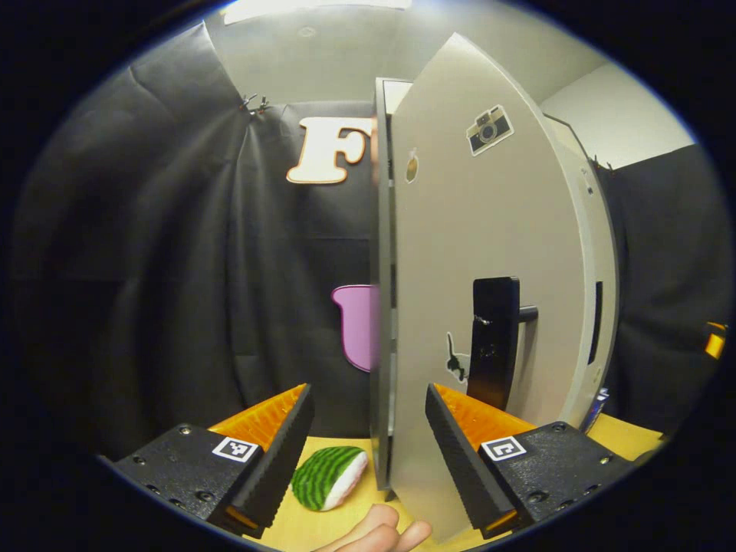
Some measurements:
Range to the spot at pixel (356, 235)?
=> approximately 65.4 cm
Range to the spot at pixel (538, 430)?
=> approximately 5.9 cm
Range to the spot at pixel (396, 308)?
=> approximately 30.7 cm
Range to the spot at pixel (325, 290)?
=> approximately 65.6 cm
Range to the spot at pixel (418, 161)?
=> approximately 26.1 cm
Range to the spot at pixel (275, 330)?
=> approximately 64.1 cm
